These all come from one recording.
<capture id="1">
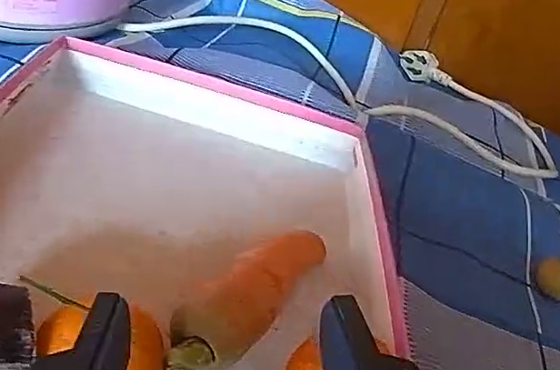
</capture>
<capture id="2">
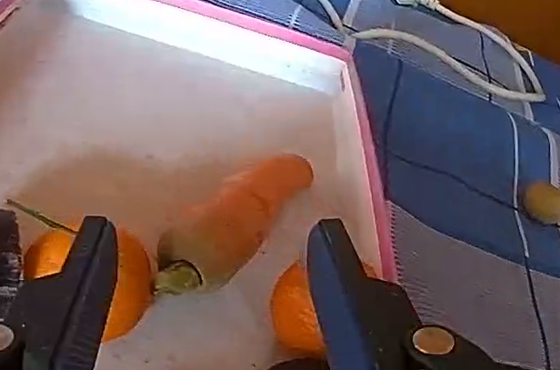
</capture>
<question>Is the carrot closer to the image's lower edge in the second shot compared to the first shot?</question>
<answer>no</answer>
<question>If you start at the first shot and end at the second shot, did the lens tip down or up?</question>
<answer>down</answer>
